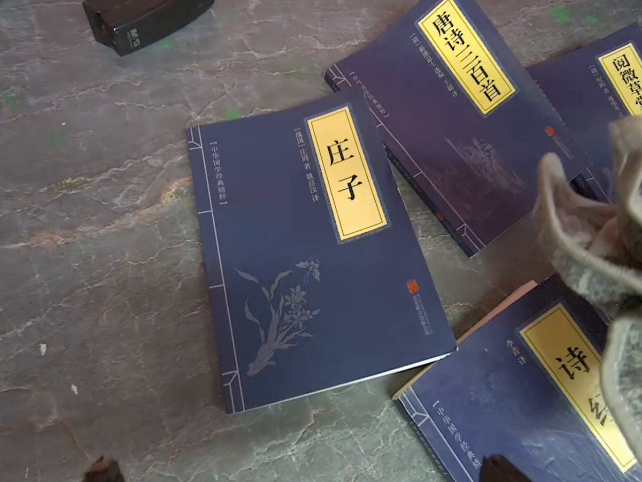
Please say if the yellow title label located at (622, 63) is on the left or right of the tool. right
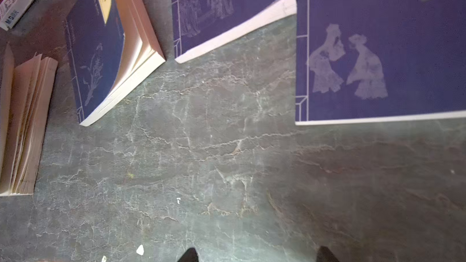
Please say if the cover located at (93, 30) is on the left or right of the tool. left
